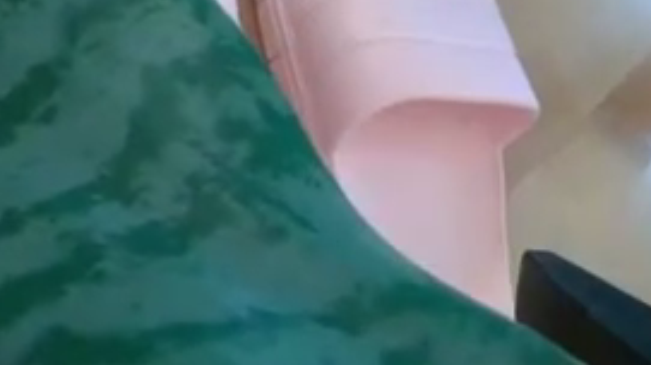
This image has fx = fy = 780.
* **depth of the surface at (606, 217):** 41.2 cm
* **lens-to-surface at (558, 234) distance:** 38.8 cm
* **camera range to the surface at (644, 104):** 44.8 cm
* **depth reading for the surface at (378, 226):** 29.6 cm
